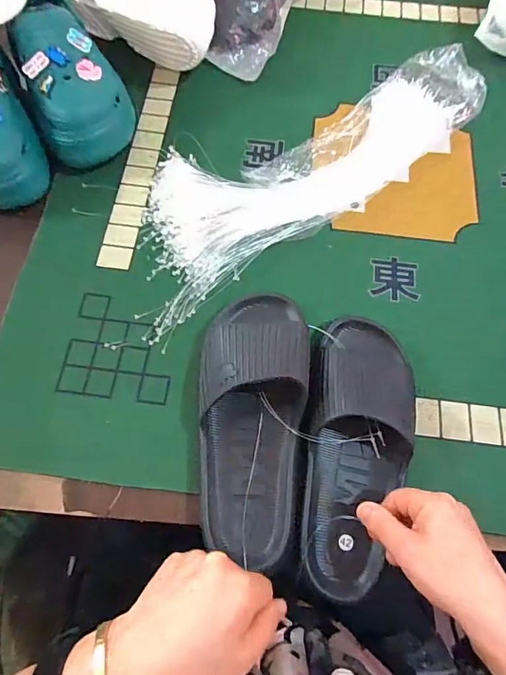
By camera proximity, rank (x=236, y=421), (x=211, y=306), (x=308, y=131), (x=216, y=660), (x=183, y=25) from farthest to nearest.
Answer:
(x=308, y=131) > (x=183, y=25) > (x=211, y=306) > (x=236, y=421) > (x=216, y=660)

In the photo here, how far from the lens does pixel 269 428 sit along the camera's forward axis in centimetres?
40.9

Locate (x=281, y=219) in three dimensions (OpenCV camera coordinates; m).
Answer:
(0.033, -0.141, 0.503)

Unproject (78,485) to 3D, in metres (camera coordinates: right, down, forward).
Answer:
(-0.167, 0.143, 0.406)

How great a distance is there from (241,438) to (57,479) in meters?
0.183

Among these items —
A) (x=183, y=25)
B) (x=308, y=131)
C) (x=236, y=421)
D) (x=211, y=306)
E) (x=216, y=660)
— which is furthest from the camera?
(x=308, y=131)

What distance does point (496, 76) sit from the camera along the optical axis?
2.058ft

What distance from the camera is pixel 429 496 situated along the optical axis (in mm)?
332

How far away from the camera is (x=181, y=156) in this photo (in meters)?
0.533

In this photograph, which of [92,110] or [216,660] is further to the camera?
[92,110]

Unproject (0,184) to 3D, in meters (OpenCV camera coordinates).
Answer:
(-0.284, -0.172, 0.476)

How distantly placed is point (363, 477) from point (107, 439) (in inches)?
9.94

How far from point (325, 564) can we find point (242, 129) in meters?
0.530

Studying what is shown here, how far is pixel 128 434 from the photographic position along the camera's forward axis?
16.69 inches

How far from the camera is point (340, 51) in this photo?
63.5 cm

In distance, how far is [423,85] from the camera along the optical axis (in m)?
0.585

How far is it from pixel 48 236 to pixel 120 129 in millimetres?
164

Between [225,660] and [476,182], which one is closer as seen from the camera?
[225,660]

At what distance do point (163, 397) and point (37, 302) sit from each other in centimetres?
18.5

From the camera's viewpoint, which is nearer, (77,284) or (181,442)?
(181,442)

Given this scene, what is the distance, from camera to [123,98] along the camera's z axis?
1.710ft

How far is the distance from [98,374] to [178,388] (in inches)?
3.37

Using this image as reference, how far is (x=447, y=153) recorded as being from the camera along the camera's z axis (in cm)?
56.5
